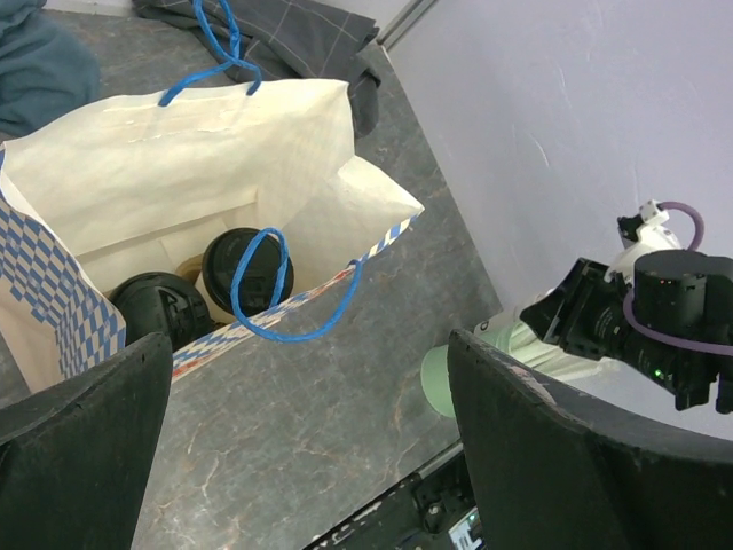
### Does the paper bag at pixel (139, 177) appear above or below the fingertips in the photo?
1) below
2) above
2)

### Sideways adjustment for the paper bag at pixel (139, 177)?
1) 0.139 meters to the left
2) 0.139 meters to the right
1)

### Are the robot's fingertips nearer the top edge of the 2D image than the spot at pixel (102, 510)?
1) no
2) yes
2)

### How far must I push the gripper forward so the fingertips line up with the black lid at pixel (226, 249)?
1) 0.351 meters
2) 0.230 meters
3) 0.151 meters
2)

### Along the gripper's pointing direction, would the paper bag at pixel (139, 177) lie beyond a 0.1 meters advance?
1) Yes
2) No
1)

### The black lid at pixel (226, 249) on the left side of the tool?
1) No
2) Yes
2)

